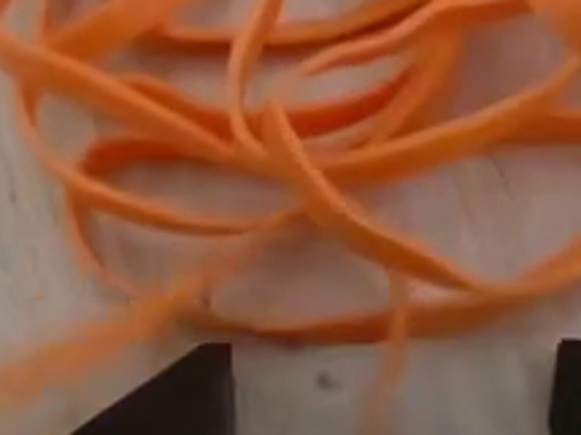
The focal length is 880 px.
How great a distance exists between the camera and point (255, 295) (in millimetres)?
111

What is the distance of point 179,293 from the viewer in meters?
0.110

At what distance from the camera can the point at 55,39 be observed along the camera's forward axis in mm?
119

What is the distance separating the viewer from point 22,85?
0.121 meters

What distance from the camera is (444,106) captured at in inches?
4.59

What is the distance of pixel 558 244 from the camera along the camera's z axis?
108 mm

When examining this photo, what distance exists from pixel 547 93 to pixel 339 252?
33mm

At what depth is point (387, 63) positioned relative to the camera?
0.384 feet

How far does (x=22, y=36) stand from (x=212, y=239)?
0.043 meters

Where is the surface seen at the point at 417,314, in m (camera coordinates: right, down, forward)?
(0.016, 0.012, 0.106)

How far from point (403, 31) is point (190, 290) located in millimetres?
43

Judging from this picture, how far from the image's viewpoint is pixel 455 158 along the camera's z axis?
11.3cm

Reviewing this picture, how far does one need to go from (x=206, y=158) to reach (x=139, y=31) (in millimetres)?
21

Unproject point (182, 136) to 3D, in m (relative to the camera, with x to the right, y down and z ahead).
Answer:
(-0.014, -0.010, 0.112)

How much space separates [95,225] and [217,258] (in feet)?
0.059

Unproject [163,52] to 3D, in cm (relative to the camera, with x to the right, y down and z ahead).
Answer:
(-1.8, -2.4, 12.5)

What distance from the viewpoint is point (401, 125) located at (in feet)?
0.364

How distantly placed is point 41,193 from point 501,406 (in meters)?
0.067
